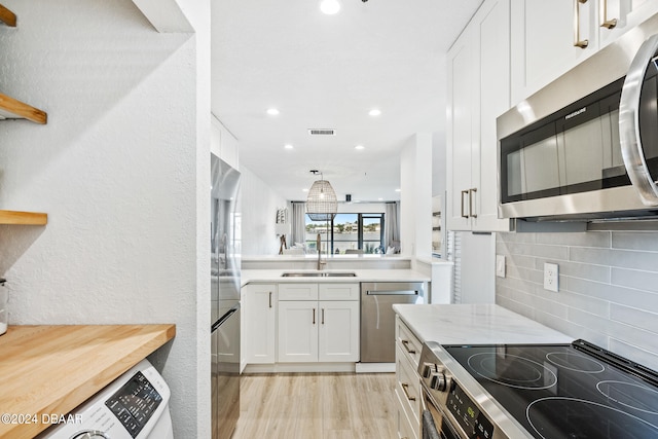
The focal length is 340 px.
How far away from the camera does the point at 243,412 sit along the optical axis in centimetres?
250

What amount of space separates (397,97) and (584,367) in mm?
2176

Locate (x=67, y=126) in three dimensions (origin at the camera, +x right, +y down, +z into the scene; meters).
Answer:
(-0.83, -0.29, 1.08)

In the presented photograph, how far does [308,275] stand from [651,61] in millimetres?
3411

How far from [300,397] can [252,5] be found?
2.68 m

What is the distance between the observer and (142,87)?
1092mm

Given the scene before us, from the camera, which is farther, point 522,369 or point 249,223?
point 249,223

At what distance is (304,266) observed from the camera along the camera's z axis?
398 centimetres

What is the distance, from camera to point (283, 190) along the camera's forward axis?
28.7 feet

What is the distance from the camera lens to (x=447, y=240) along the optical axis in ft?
19.2

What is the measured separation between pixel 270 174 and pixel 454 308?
16.3 feet

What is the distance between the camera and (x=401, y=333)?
5.98ft

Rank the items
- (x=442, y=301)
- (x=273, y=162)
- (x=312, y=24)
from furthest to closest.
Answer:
1. (x=273, y=162)
2. (x=442, y=301)
3. (x=312, y=24)

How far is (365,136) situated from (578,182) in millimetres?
3038

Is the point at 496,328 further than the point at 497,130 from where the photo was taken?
Yes

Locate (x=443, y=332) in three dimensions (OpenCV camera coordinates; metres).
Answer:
(0.48, 0.47, 1.43)

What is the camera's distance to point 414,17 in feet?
5.62

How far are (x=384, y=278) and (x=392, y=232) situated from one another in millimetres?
8604

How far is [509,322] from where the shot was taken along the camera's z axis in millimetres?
1587

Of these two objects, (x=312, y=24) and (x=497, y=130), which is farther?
(x=312, y=24)

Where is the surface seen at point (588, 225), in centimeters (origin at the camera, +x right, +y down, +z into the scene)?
(98, 2, 128)

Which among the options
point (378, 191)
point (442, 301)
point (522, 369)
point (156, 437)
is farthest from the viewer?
point (378, 191)

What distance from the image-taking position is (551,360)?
114 cm
